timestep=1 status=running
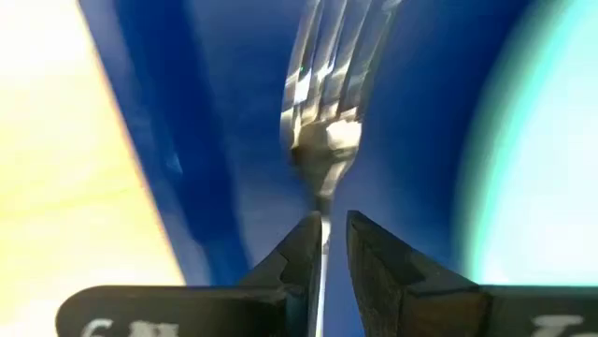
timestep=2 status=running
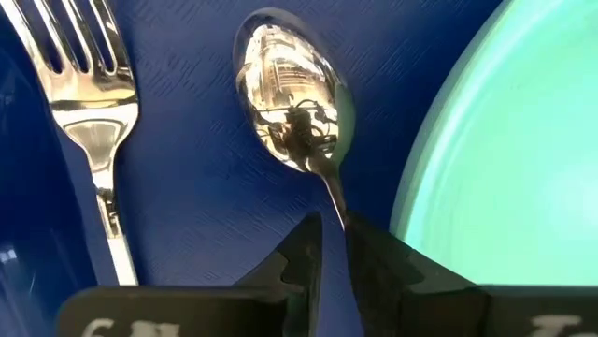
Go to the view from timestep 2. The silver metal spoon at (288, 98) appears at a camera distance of 9.7 centimeters.
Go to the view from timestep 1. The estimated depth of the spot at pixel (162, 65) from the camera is 8.6 centimeters.
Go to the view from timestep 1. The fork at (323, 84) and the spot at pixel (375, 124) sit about 2.5 centimeters from each other.
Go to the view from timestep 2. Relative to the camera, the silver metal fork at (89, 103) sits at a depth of 9.2 centimeters.
